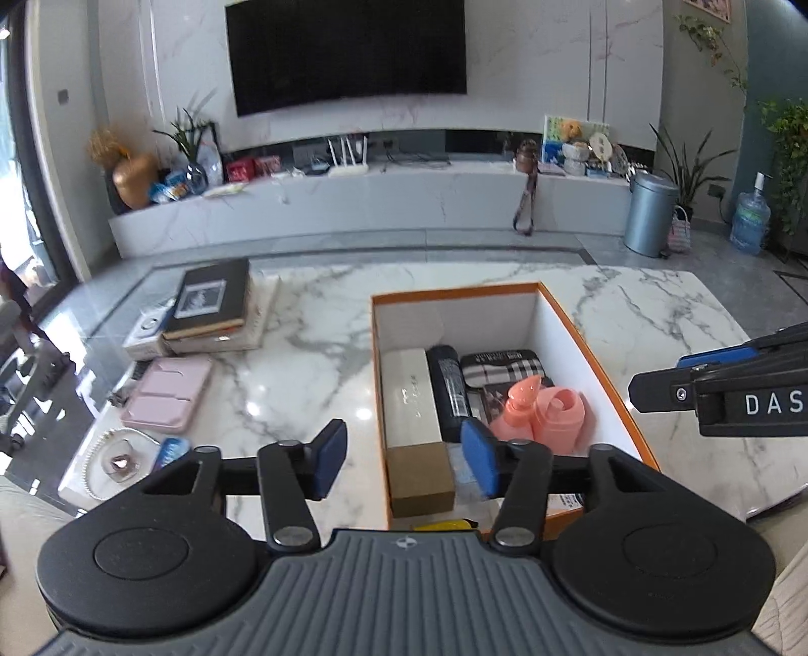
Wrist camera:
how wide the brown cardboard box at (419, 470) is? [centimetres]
I'd put it at 5.8 cm.
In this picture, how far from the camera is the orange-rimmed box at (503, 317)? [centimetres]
47.8 cm from the camera.
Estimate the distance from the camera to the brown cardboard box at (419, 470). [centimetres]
The brown cardboard box at (419, 470) sits about 33.2 cm away.
